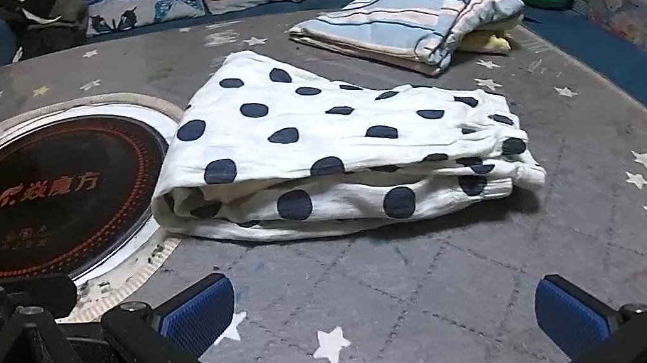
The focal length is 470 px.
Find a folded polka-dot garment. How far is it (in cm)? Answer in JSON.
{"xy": [341, 149], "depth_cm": 27.8}
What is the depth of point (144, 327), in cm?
7.6
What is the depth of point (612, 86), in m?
0.498
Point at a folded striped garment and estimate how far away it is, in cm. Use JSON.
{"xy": [410, 20], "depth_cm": 50.1}
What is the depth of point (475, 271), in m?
0.270
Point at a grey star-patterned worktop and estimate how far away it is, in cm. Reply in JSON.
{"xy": [605, 171], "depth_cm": 36.1}
